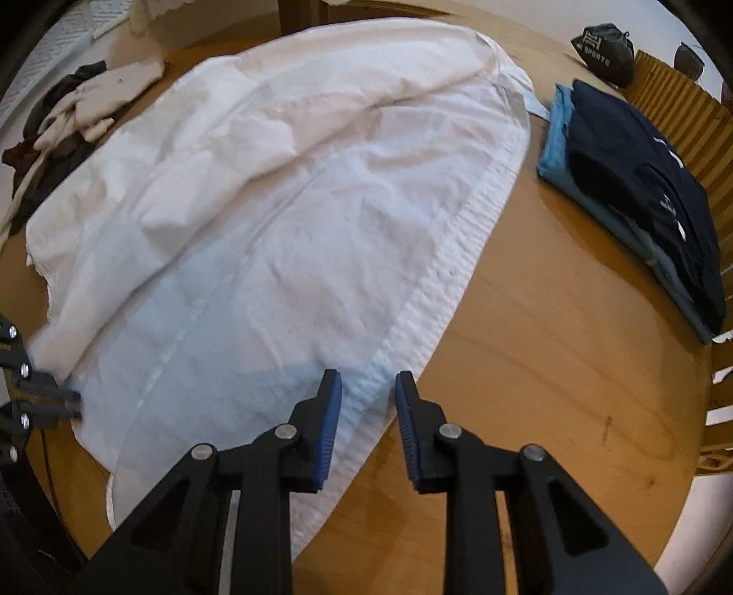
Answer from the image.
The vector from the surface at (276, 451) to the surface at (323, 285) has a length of 81 millimeters.
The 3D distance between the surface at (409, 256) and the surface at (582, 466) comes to 164 millimeters.
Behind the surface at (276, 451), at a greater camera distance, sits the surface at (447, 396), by 55 millimeters.
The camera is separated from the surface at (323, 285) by 132 millimeters.
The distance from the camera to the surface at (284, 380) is 117 millimeters.
